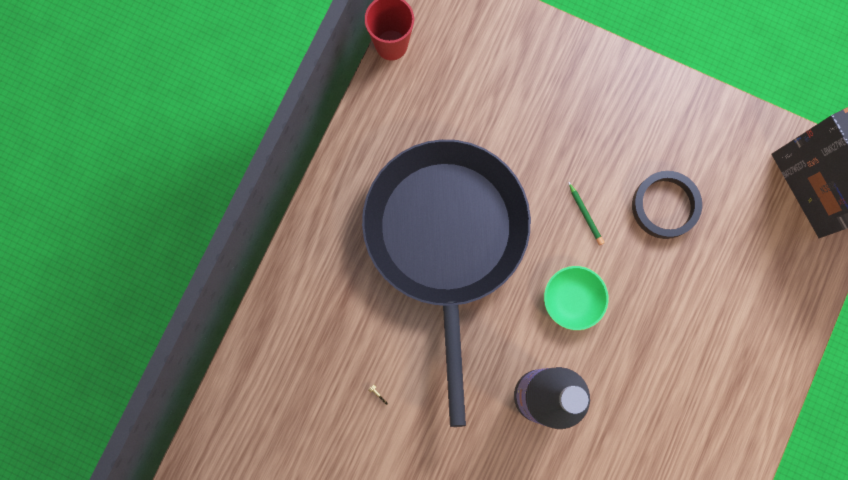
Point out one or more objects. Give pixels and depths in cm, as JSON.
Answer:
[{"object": "bowl", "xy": [576, 297], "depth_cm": 137.4}, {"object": "pan", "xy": [447, 234], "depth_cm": 138.6}]

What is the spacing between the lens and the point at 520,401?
1.273m

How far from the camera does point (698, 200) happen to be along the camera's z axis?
1.376m

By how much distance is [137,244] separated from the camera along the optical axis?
2172 mm

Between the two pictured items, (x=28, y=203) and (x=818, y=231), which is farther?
(x=28, y=203)

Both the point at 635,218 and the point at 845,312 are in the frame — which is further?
the point at 845,312

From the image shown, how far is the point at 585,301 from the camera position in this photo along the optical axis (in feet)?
4.504

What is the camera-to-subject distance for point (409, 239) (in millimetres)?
1385

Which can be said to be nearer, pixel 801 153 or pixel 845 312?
pixel 801 153

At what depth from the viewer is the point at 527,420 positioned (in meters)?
1.351

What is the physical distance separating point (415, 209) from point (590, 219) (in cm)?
25.6

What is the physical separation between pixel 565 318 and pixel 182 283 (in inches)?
43.13

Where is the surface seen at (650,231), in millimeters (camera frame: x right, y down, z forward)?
(328, -12, 1375)

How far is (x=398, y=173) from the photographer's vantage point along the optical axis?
1.383m

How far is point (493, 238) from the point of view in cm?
138.6

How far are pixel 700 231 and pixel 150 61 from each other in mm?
1408

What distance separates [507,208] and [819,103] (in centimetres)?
120.0

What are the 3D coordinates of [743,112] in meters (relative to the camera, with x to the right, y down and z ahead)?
(0.478, -0.191, 1.421)
